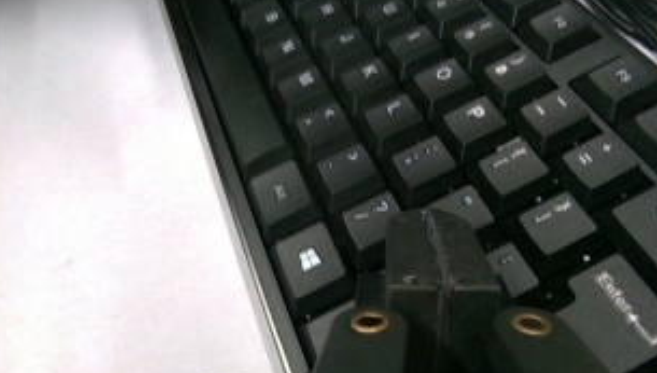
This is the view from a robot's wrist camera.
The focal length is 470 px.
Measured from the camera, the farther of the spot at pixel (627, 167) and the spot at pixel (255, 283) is the spot at pixel (255, 283).
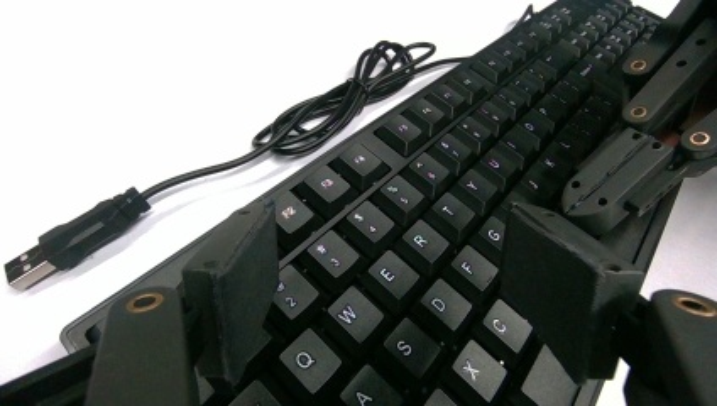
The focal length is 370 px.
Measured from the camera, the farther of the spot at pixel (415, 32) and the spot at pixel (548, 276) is the spot at pixel (415, 32).
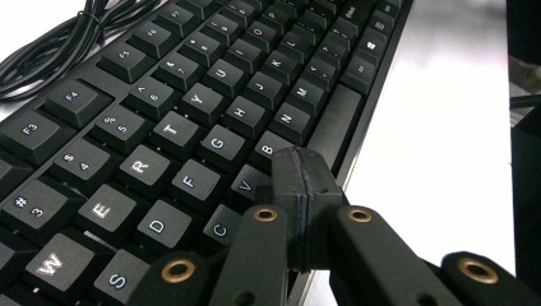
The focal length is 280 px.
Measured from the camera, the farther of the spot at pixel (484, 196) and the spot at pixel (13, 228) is the spot at pixel (484, 196).
